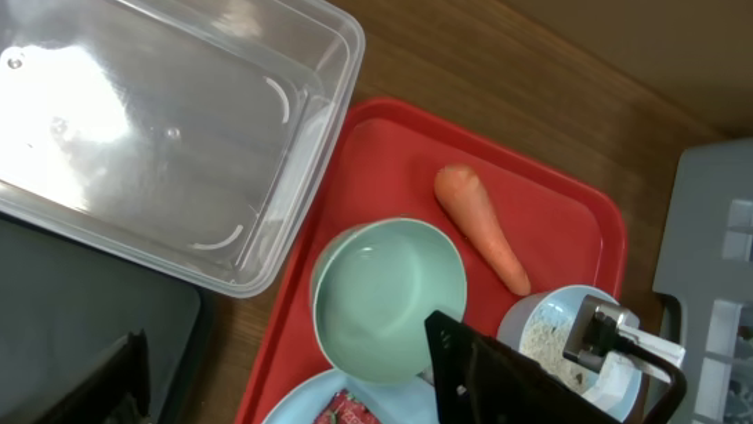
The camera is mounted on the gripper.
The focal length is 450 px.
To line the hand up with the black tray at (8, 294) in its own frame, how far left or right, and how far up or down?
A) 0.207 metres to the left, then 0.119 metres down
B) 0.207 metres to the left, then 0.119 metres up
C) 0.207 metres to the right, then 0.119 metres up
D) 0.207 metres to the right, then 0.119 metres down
A
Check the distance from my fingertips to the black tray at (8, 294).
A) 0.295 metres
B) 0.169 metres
A
